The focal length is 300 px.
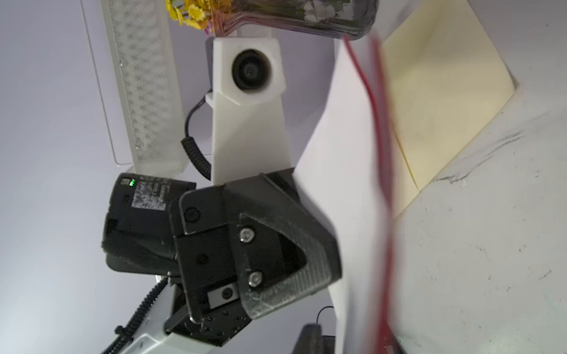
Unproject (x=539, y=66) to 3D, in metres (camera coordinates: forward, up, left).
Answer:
(0.171, 0.069, -0.170)

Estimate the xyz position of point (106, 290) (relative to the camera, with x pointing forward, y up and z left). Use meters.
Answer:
(0.731, -0.225, 0.368)

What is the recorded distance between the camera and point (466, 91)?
0.240 m

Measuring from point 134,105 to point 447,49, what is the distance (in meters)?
0.519

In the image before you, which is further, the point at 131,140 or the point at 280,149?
the point at 131,140

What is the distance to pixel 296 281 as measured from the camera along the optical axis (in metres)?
0.126

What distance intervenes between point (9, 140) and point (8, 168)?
0.049 metres

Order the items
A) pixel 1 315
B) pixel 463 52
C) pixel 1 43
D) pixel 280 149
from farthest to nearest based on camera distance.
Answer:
pixel 1 315 → pixel 1 43 → pixel 463 52 → pixel 280 149

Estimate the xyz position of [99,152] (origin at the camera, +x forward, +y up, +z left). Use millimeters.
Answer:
(651, 46, 344)

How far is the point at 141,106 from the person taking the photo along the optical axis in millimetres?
582

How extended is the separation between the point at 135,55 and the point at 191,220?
48.1 cm

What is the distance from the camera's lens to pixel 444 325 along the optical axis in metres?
0.321

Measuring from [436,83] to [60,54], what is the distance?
636 millimetres

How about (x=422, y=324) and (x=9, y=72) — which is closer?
(x=422, y=324)

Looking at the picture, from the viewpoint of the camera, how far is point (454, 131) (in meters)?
0.263

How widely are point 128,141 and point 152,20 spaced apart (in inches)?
8.56

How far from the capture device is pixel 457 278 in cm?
28.7

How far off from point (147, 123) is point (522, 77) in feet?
1.887

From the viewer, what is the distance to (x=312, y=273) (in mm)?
115

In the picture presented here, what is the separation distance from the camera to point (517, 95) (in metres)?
0.190

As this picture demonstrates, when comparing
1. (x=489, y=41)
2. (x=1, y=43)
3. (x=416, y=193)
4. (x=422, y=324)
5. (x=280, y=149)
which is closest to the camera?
(x=280, y=149)

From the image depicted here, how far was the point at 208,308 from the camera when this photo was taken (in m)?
0.178

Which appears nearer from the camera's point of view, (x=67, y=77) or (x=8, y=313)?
(x=67, y=77)
